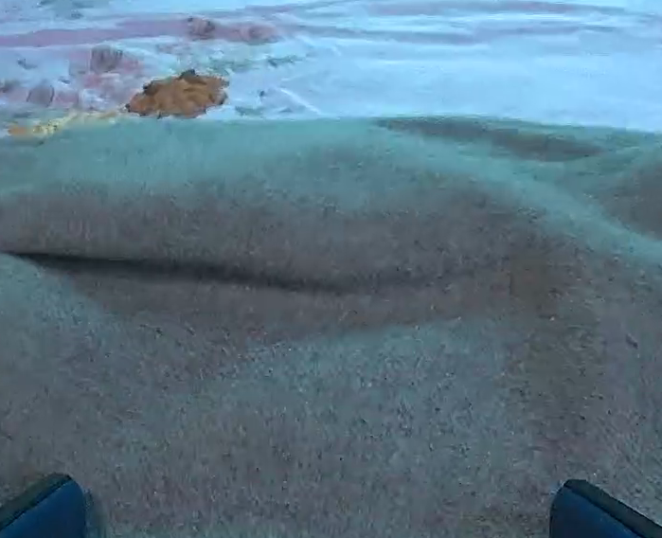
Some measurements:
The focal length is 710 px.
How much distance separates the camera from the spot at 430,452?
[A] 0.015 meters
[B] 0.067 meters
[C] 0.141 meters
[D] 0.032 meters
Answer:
C
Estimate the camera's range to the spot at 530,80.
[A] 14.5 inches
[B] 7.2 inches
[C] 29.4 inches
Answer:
A
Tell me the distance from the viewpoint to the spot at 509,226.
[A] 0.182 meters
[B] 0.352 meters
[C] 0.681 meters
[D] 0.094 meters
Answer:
A
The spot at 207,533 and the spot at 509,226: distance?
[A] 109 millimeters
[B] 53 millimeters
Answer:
A
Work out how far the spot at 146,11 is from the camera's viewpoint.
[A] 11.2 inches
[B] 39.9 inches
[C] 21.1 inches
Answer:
C
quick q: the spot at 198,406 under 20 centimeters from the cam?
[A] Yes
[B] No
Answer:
A
